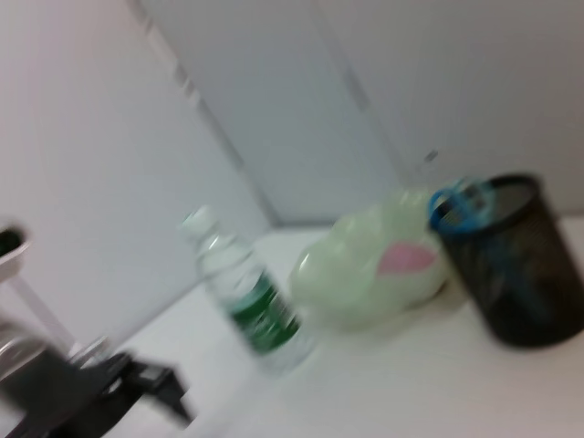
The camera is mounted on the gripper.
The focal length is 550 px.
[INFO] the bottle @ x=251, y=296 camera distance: 20.2 inches
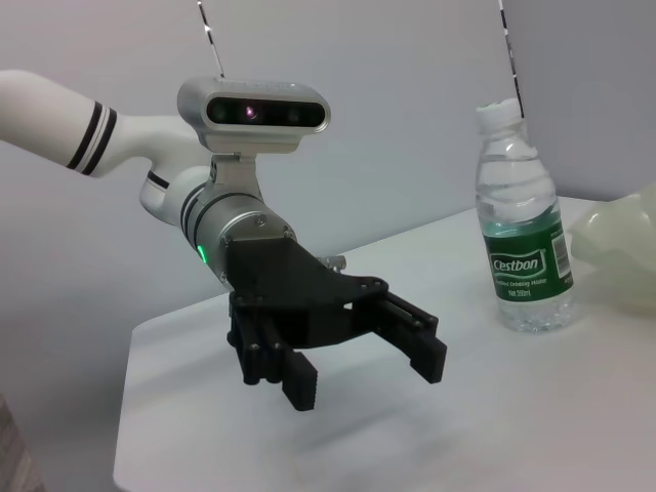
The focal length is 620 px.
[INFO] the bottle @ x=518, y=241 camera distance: 18.3 inches
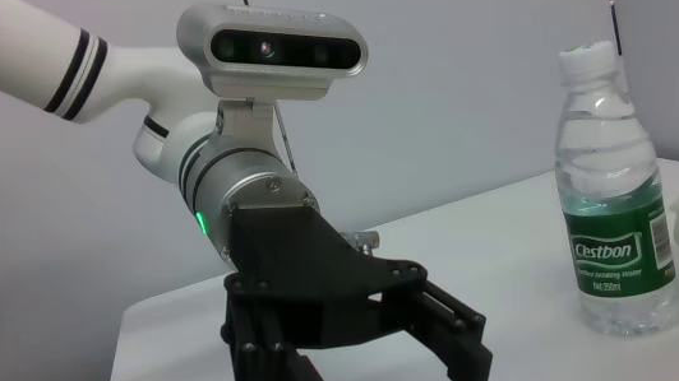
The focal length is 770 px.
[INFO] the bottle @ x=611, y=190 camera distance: 17.8 inches
